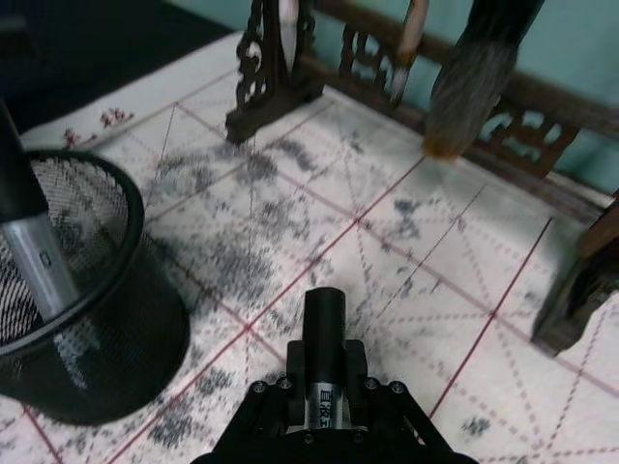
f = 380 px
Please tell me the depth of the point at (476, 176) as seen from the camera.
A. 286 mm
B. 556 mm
A
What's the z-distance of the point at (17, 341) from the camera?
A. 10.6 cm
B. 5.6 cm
A
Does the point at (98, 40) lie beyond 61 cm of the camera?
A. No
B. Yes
A
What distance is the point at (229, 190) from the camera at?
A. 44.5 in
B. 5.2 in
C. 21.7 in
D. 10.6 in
D
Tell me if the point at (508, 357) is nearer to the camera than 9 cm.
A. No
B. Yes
A
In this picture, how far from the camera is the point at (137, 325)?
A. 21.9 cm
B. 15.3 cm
B
